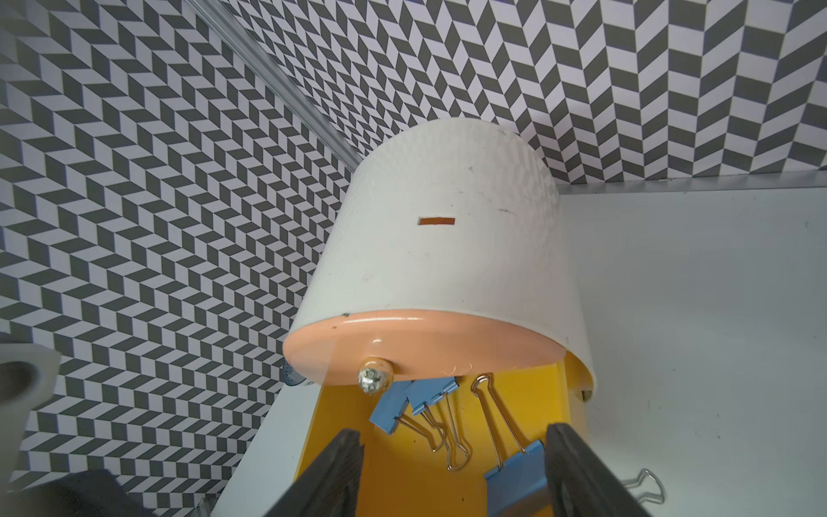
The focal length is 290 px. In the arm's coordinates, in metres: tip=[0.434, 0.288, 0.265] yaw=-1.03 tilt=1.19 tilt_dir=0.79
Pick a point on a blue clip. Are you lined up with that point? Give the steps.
Blue clip: at (514, 479)
Spot straight below the gripper: (581, 483)
Error right in the image ≈ -0.022 m
Error up in the image ≈ -0.003 m
Image right, in the arm's axes = (cos(yaw), sin(yaw)) = (cos(-1.03), sin(-1.03)) = (0.515, -0.857)
Image up, in the arm's axes = (-sin(yaw), cos(yaw)) = (0.857, 0.515)
Move = error right × image right + error up × image up = -0.022 × (0.515, -0.857) + (-0.003) × (0.857, 0.515) = (-0.014, 0.017) m
New position = tip + move = (0.434, 0.288) + (-0.014, 0.017) = (0.420, 0.305) m
Distance to move = √((-0.014)² + 0.017²) = 0.022 m
Lined up (within 0.02 m)? 0.022 ≥ 0.02, so no
